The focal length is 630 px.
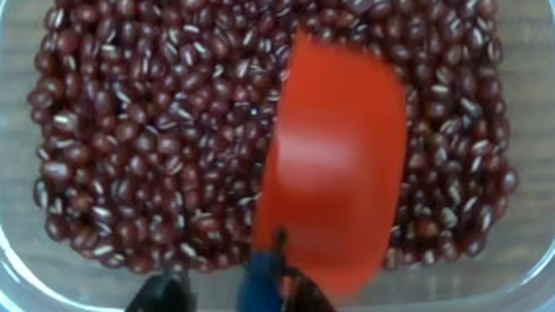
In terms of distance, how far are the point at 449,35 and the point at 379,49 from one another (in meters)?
0.02

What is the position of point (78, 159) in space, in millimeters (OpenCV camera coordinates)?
(-56, 1, 177)

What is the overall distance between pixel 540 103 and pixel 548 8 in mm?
35

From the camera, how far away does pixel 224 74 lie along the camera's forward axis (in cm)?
18.7

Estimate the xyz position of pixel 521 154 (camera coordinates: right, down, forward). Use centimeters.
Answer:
(8.4, -0.1, 22.5)

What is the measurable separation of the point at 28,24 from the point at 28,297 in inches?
3.56

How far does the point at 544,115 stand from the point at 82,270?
0.17 meters

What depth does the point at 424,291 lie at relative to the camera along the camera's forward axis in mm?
210

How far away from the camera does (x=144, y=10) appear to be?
182mm

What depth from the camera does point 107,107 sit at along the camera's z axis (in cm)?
17.9

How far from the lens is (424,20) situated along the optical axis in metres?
0.19

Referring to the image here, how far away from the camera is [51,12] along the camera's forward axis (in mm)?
176

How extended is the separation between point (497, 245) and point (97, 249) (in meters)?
0.13

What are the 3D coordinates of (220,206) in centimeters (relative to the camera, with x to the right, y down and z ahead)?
(-1.7, 1.4, 18.6)

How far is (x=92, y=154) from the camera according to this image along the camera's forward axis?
0.18 m

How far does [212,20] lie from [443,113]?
0.07 metres

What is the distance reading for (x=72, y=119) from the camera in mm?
175

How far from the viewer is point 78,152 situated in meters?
0.18
